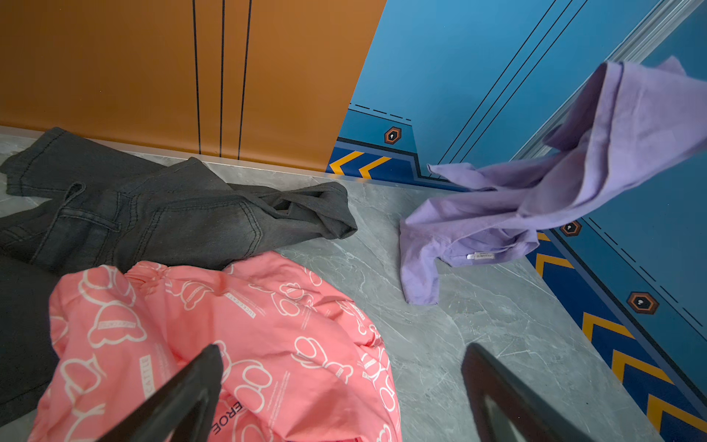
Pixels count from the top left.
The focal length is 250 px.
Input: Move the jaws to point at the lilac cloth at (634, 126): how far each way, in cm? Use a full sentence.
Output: Pointing the fingers straight at the lilac cloth calls for a shift of 33.9 centimetres to the right and 4.7 centimetres up.
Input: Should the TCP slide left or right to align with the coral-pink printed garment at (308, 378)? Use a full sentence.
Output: With respect to the fingers, the coral-pink printed garment is located on the left.
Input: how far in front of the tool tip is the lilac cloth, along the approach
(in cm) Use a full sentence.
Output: The along-axis distance from the fingertips to the lilac cloth works out to 23.4 centimetres.
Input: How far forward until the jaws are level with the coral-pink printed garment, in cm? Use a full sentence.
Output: Looking down the gripper's axis, the fingertips are behind the coral-pink printed garment by 8.4 centimetres.
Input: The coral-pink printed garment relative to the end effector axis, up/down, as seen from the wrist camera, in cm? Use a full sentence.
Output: In the end effector frame, the vertical misalignment between the approach axis and the coral-pink printed garment is 14.4 centimetres down.
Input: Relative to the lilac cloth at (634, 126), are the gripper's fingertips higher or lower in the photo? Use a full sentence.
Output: The gripper's fingertips are lower in the photo.
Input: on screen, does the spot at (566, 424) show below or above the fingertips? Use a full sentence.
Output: The spot at (566, 424) appears below the fingertips in the shot.
